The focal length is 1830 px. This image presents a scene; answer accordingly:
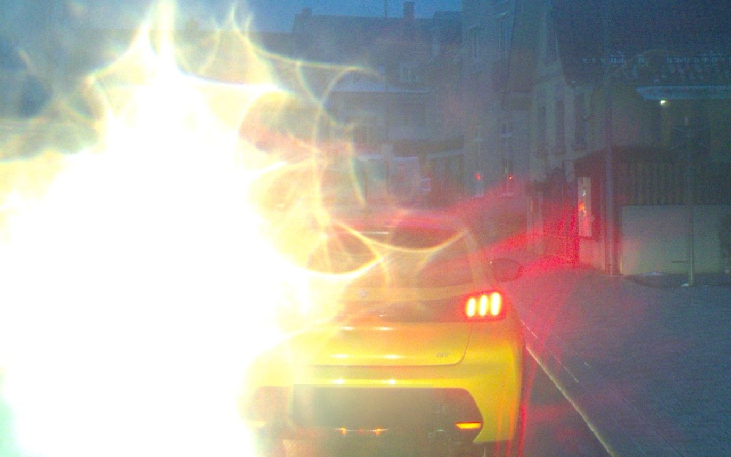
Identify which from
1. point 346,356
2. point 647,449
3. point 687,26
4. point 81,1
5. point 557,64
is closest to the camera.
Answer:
point 346,356

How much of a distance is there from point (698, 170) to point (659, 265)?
5.71ft

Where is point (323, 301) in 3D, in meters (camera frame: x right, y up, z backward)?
(-0.21, -0.35, -8.87)

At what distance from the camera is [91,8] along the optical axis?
37222 millimetres

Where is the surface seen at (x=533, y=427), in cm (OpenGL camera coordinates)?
(82, -97, -892)

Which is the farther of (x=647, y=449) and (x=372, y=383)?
(x=647, y=449)

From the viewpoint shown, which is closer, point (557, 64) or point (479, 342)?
point (479, 342)

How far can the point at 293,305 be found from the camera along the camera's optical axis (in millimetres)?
8904

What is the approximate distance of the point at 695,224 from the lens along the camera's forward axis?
30.5 m

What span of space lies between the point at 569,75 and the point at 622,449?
3639 cm

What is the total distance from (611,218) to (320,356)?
74.2 ft

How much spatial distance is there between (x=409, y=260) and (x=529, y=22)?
39.9m

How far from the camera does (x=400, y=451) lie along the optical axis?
28.6 ft

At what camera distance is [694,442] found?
10679 mm

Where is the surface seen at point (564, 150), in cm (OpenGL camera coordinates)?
(513, 200, -4701)

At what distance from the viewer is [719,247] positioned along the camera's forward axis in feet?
100

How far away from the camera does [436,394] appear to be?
28.7 ft

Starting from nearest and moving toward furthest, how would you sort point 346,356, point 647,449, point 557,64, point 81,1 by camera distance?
1. point 346,356
2. point 647,449
3. point 81,1
4. point 557,64

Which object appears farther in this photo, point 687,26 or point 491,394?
point 687,26

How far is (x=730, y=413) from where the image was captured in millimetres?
12033

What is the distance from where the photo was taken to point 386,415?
8.73 meters

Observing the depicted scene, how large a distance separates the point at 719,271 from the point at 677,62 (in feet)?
41.4

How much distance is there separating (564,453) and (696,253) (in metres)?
22.0
